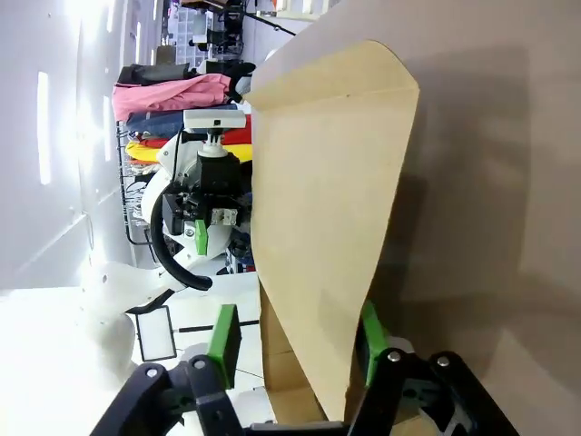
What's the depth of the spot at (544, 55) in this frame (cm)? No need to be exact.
Depth: 10cm.

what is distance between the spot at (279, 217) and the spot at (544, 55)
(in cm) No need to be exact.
They're about 22cm apart.

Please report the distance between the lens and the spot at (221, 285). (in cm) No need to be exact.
That's 195cm.

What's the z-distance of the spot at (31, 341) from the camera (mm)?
Close to 1371mm.

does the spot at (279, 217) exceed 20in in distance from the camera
No

